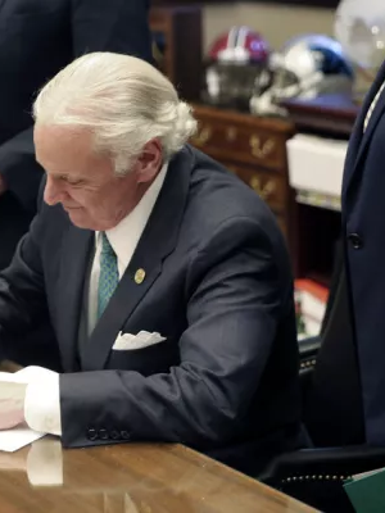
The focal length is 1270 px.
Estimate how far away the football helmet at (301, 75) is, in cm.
432.4
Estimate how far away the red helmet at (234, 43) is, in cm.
455.5
